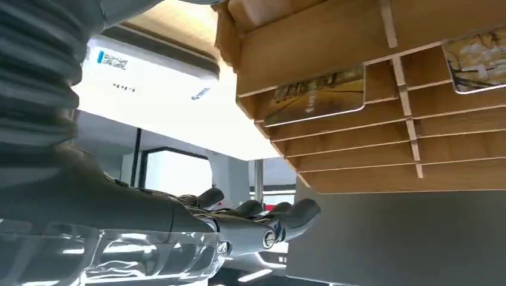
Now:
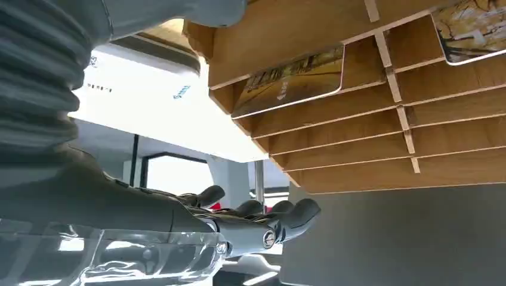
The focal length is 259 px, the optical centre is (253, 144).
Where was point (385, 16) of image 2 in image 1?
[402, 44]
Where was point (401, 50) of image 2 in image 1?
[413, 71]
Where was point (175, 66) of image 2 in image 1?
[194, 69]
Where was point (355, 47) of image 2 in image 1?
[372, 66]
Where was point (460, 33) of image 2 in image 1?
[467, 65]
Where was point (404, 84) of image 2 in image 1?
[414, 100]
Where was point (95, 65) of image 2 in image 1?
[124, 67]
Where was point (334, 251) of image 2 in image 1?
[338, 248]
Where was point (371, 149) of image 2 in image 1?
[380, 155]
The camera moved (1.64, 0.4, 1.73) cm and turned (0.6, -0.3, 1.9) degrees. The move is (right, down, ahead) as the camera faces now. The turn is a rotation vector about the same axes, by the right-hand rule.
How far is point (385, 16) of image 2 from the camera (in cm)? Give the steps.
Same point in image 1: (402, 44)
Lens distortion: small
Without the rotation = (402, 44) rotated by (-0.6, 0.3, -1.9) degrees = (400, 42)
Parallax in y = 42 − 16 = 26 px
Pixels from centre = 42 − 144 = -102 px
Depth = (focal length × move down − pixels from centre × move ahead) ÷ parallax = (259 × 0.4 − (-102) × 1.73) ÷ 26 = (103.6 − (-176.46)) ÷ 26 = 280.06 ÷ 26 = 10.8 cm
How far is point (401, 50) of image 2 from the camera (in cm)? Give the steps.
Same point in image 1: (413, 71)
Lens distortion: small
Without the rotation = (413, 71) rotated by (-0.6, 0.3, -1.9) degrees = (412, 68)
Parallax in y = 68 − 50 = 18 px
Pixels from centre = 68 − 144 = -76 px
Depth = (focal length × move down − pixels from centre × move ahead) ÷ parallax = (259 × 0.4 − (-76) × 1.73) ÷ 18 = (103.6 − (-131.48)) ÷ 18 = 235.08 ÷ 18 = 13.1 cm
